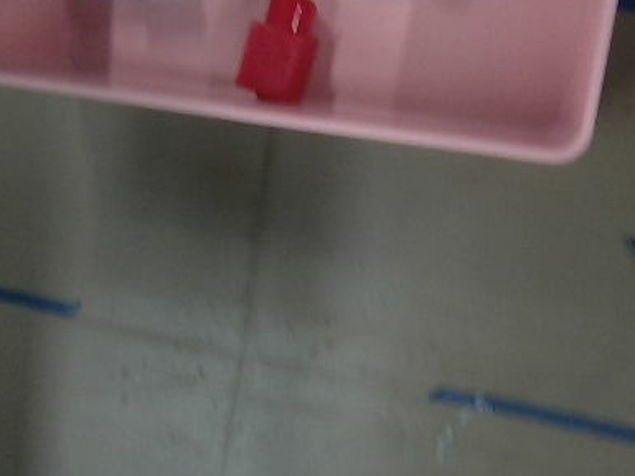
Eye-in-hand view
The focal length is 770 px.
Q1. Is it point [45, 353] or point [556, 361] that's farther from the camera?
A1. point [45, 353]

Q2. Find out if point [378, 287] is farther than 260mm from the camera
True or false?
A2. true

Q3. How far does point [457, 259] lie from the point of view of this shot (millimeters)? A rough figure will do. Number only.
A3. 439

Q4. distance camera point [126, 30]
Use millimeters. A rough figure will do. Number only.
A4. 473

Q5. Under 1000mm from the camera, point [619, 298]? True or false?
A5. true

Q6. Camera distance of point [165, 60] (millimeters)? A rough figure will do. Number only.
A6. 469

